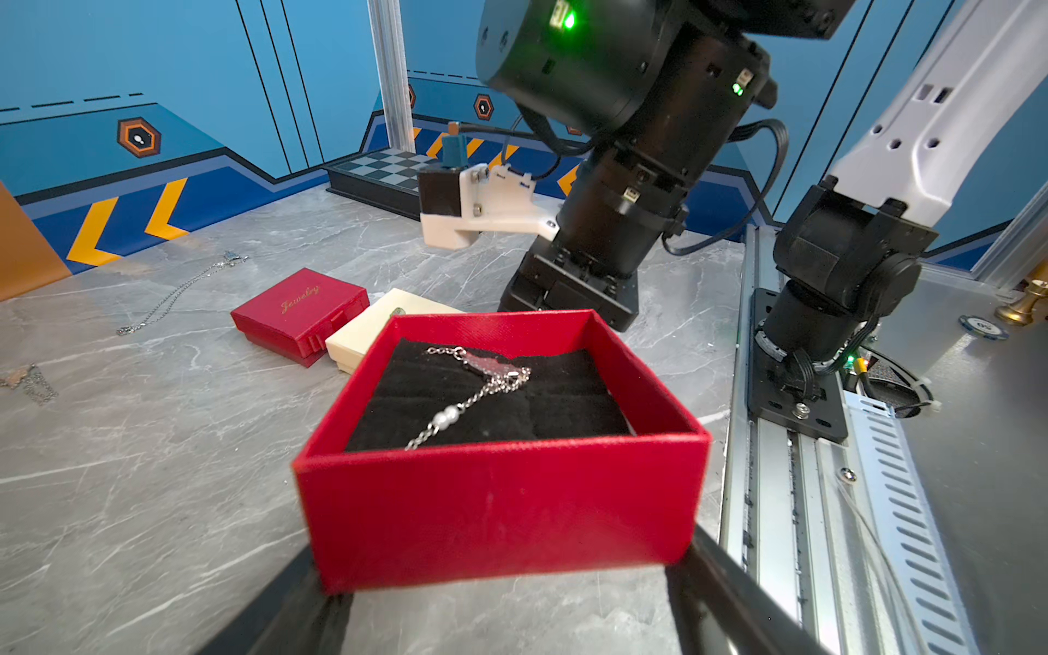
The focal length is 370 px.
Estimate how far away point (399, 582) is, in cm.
6.8
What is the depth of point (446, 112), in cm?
77.5
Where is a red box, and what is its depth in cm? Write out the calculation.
Location: (511, 508)
Opposite edges: (293, 461), (699, 424)
Size in the image = sqrt((699 - 293)^2 + (461 - 424)^2) = 408 px
True size: about 7.2 cm
Distance = focal length * true size / size in the image = 370 * 7.2 / 408 = 6.5 cm
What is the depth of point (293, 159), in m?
0.668
